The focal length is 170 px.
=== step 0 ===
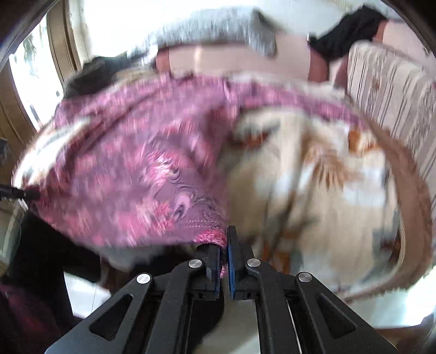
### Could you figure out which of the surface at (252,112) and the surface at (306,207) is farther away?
The surface at (252,112).

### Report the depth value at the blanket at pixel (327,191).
Roughly 0.230 m.

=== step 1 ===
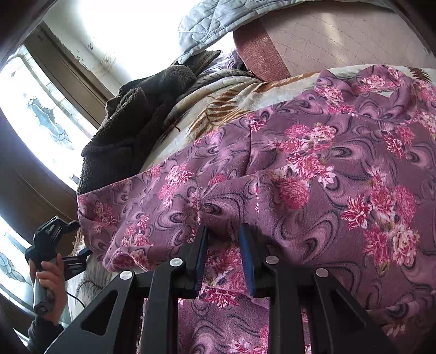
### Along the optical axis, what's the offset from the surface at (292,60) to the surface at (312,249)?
Roughly -0.184 m.

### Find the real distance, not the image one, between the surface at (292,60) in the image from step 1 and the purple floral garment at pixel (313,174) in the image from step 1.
Roughly 0.317 m.

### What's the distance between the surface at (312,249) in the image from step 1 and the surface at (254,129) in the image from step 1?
Roughly 0.142 m.

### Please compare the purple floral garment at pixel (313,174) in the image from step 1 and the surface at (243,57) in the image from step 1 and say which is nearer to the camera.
The purple floral garment at pixel (313,174) in the image from step 1.

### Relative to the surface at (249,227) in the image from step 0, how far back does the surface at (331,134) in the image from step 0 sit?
Roughly 0.095 m.

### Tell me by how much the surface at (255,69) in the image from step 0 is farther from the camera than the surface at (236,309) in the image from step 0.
Roughly 0.419 m.

